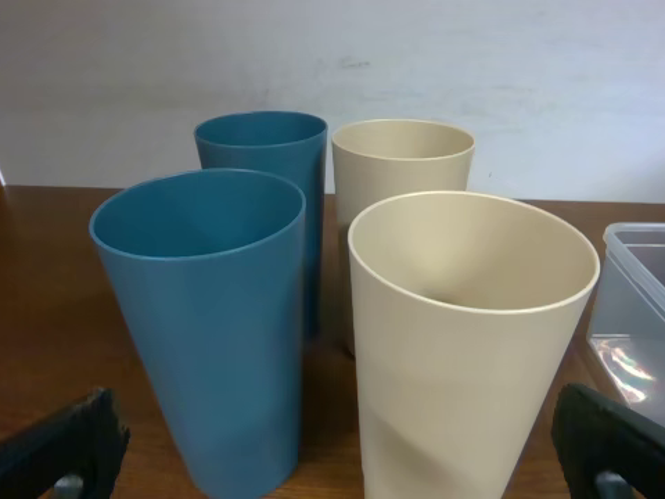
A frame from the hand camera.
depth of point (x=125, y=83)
591 millimetres

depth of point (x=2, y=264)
481 millimetres

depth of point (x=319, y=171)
299 millimetres

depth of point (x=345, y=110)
577 millimetres

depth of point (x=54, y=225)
561 millimetres

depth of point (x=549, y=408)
302 millimetres

